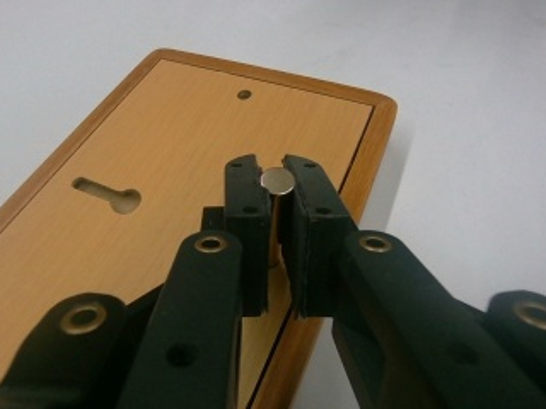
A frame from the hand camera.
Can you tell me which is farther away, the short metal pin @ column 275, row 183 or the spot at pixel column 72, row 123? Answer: Seen from the camera, of the short metal pin @ column 275, row 183 and the spot at pixel column 72, row 123 the further one is the spot at pixel column 72, row 123.
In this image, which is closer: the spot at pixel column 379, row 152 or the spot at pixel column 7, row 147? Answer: Comparing the spot at pixel column 379, row 152 and the spot at pixel column 7, row 147, the smaller distance from the camera belongs to the spot at pixel column 379, row 152.
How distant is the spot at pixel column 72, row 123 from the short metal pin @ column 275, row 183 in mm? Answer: The spot at pixel column 72, row 123 lies at a distance from the short metal pin @ column 275, row 183 of about 151mm.
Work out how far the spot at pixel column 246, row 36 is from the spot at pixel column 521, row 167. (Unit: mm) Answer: The spot at pixel column 246, row 36 and the spot at pixel column 521, row 167 are 167mm apart.
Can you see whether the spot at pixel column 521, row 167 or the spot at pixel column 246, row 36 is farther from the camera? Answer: In this photo, of the spot at pixel column 521, row 167 and the spot at pixel column 246, row 36, the more distant one is the spot at pixel column 246, row 36.
